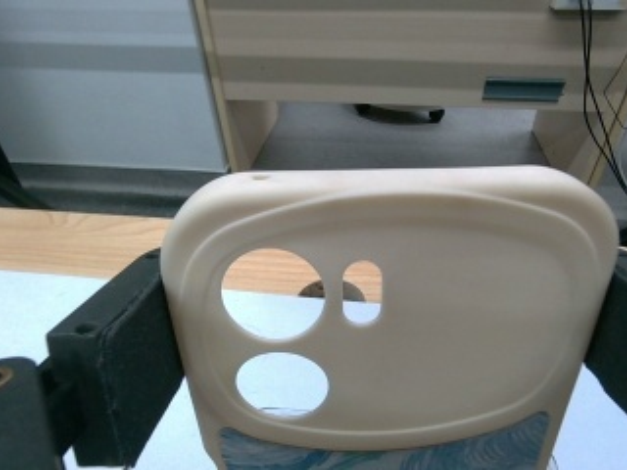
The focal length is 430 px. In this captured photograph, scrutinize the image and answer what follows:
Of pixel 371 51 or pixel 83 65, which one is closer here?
pixel 371 51

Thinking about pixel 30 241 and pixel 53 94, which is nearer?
pixel 30 241

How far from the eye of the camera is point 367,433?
0.091 m

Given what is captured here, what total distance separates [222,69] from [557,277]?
135.3 centimetres

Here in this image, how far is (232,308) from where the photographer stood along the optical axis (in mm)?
275

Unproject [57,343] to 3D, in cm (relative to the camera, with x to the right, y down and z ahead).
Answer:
(-3.7, 1.6, 6.5)

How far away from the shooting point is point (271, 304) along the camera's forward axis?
275mm

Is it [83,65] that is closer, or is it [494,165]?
[83,65]

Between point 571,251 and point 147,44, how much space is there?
139.3 cm

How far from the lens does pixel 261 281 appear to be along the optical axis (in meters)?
0.300

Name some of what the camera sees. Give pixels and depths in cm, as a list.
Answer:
- cream phone case (390, 284): 7.8 cm

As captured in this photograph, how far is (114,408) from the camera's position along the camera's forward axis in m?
0.068

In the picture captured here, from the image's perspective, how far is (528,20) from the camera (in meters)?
1.038

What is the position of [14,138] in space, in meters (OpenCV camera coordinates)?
(-1.033, -0.337, 1.544)

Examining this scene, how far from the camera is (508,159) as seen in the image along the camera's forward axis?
62.67 inches

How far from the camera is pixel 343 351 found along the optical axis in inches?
3.32

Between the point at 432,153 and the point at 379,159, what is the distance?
0.214 metres

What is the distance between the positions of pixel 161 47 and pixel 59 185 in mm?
728
